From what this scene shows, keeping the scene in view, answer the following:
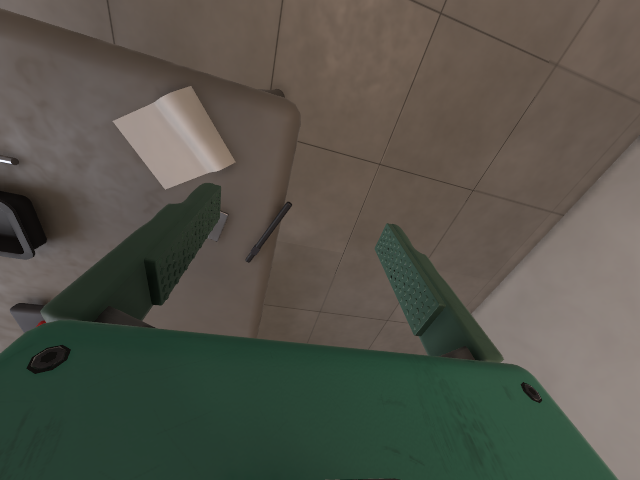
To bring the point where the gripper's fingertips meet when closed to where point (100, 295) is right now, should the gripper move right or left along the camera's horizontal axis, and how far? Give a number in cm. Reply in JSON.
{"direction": "left", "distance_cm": 4.6}

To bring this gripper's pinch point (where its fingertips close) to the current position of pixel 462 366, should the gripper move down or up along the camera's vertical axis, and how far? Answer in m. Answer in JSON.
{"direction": "down", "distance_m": 0.043}

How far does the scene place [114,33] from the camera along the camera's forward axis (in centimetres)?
78.4

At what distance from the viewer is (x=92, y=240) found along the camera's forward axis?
389 mm

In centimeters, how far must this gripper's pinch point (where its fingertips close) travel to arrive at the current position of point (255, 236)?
28.2

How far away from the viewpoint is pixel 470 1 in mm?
799

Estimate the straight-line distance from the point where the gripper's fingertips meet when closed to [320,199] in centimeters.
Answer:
104.7

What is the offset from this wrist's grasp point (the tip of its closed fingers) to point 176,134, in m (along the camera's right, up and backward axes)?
(-0.188, 0.132, -0.163)

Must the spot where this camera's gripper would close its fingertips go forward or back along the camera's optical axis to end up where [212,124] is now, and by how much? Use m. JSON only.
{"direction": "forward", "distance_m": 0.159}

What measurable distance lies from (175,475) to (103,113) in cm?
41.8

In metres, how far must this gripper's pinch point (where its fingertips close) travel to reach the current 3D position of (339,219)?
1.111

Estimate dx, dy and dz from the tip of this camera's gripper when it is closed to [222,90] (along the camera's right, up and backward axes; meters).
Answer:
(-0.116, 0.180, -0.144)

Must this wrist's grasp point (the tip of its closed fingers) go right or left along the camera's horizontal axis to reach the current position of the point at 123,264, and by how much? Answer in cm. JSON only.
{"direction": "left", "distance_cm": 4.9}

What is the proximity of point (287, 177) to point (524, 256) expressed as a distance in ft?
5.956

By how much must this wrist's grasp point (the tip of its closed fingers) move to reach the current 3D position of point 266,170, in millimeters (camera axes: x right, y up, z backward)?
(-73, 94, -198)

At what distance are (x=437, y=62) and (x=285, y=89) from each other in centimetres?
61.1

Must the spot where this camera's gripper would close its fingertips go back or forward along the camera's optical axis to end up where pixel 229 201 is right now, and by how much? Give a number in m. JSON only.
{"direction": "forward", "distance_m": 0.221}

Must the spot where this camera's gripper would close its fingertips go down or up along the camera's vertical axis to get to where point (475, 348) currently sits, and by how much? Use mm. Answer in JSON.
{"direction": "down", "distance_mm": 50}

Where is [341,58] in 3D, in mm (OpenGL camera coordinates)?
(83, 696, -863)

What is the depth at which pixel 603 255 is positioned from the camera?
3.747 ft
